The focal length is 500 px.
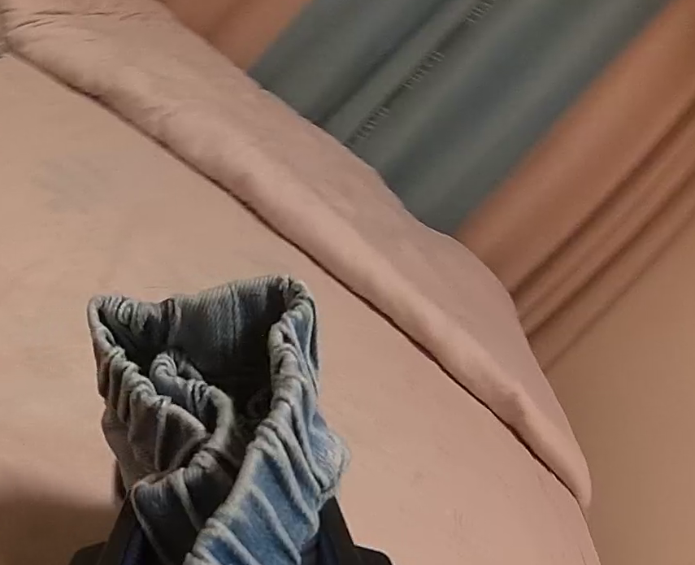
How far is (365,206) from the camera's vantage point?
1148 mm

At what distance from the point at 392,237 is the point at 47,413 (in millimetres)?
908

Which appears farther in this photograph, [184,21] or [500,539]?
[184,21]

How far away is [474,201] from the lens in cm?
160.5

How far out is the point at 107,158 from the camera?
0.570 meters

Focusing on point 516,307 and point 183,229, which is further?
point 516,307

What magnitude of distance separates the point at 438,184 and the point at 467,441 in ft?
3.282

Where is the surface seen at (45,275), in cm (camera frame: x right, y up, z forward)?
(-23.3, 1.4, 34.0)

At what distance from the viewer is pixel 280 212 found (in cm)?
76.8

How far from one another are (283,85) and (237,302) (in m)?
1.425

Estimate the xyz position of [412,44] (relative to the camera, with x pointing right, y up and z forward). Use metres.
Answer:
(0.224, 0.714, 1.373)

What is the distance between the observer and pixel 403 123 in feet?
4.842

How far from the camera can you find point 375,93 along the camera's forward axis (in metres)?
1.430

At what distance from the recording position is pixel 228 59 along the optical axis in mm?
1371

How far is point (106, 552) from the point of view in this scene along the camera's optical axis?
7.5 cm

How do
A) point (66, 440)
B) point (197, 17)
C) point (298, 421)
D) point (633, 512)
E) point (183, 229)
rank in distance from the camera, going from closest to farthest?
point (298, 421)
point (66, 440)
point (183, 229)
point (633, 512)
point (197, 17)

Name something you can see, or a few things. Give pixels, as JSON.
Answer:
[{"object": "folded pink quilt", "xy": [236, 119]}]

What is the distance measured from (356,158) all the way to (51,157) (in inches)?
39.34
